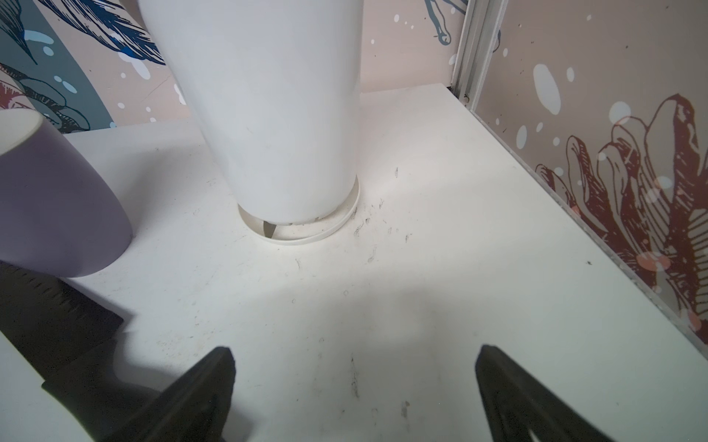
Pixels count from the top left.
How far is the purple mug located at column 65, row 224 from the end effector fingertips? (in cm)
roughly 23 centimetres
